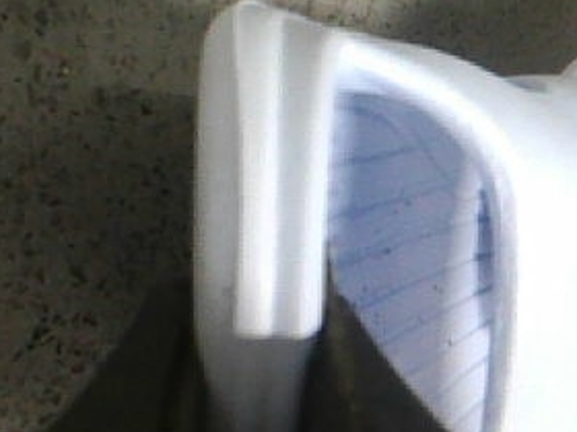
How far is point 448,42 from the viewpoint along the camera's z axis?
29.3 centimetres

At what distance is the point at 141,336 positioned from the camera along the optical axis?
105mm

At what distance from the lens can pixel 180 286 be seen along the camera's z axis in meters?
0.12

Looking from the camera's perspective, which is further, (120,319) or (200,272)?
(120,319)

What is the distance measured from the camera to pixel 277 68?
0.12m

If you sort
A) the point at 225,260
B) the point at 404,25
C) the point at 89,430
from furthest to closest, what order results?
1. the point at 404,25
2. the point at 225,260
3. the point at 89,430

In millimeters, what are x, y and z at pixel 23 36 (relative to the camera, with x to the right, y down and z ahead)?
(-48, -32, 179)

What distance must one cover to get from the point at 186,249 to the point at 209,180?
97 mm

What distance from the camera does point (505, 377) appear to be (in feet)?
0.51

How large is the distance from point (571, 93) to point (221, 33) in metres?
0.08

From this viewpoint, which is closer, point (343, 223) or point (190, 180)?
point (343, 223)

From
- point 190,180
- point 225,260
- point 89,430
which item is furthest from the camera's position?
point 190,180

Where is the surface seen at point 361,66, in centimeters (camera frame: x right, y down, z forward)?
(1.1, -2.2, 14.6)

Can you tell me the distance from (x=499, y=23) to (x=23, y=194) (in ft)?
0.61

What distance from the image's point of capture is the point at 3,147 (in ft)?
0.58

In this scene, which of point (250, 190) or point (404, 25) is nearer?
point (250, 190)

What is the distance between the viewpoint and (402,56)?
15.5cm

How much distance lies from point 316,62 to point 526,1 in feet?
0.72

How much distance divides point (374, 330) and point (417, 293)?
0.035 ft

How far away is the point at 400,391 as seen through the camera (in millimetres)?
96

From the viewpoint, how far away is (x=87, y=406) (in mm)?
90

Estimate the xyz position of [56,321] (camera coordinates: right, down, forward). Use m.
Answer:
(-0.042, 0.019, 0.186)
